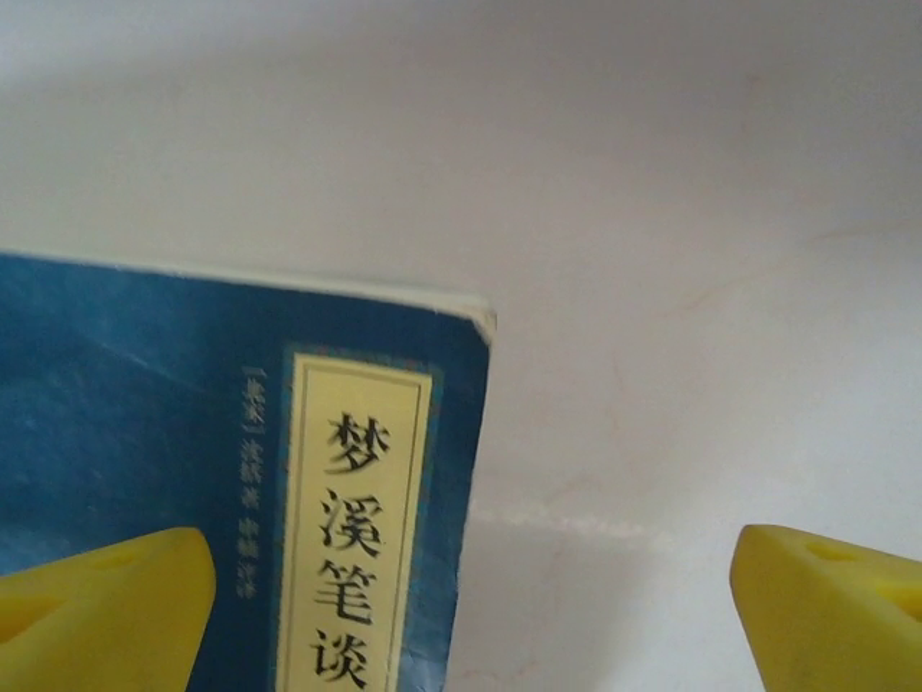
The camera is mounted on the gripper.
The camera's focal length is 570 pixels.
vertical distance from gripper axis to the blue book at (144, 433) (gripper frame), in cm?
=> 0.1 cm up.
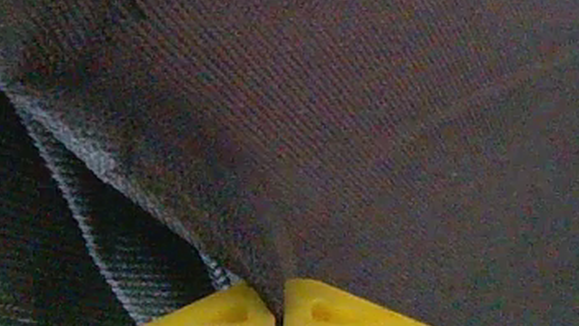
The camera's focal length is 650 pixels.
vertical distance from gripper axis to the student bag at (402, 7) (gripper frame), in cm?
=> 2.3 cm up.
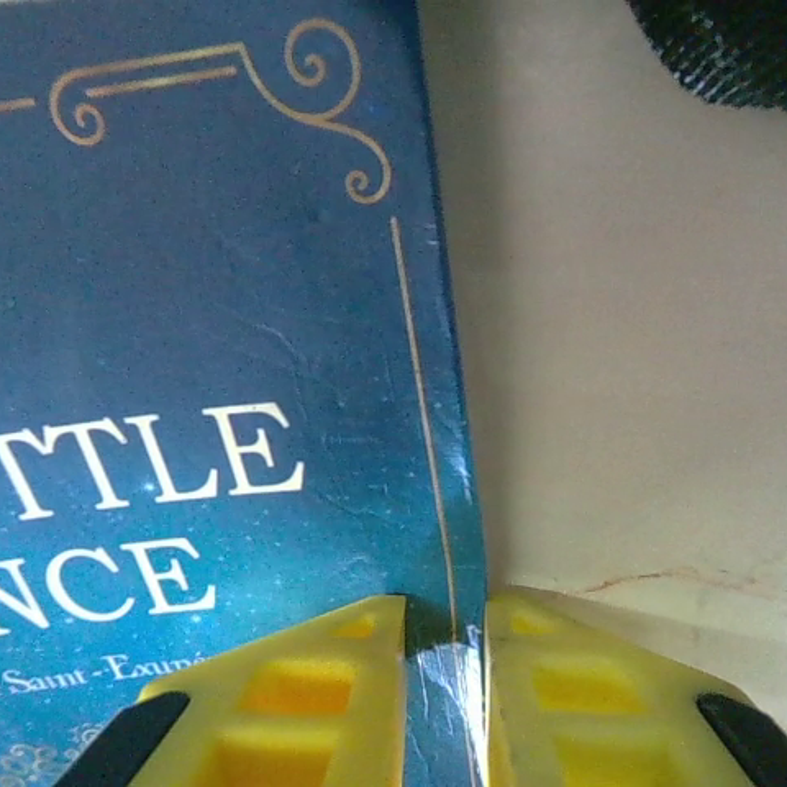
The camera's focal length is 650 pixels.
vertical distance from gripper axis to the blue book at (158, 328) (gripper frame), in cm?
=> 4.7 cm up.
